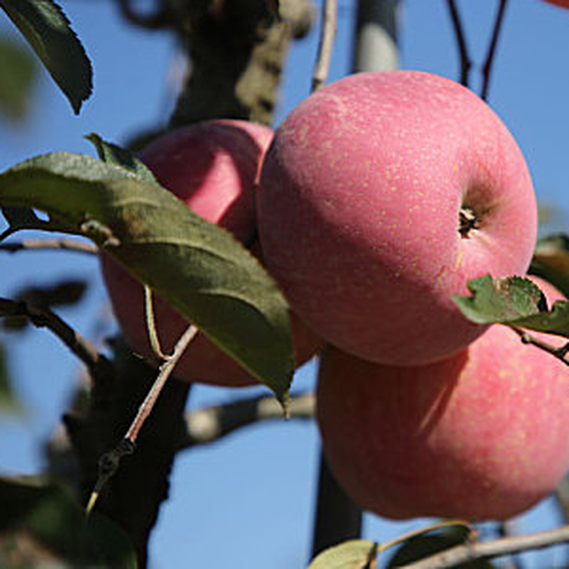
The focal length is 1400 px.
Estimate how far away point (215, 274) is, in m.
0.333
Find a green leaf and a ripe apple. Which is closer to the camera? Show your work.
Green leaf: at (524, 308), depth ≈ 34.7 cm
Ripe apple: at (391, 211), depth ≈ 38.7 cm
Depths: 34.7 < 38.7
Answer: green leaf
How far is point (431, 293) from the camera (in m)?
0.395
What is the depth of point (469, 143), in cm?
40.4
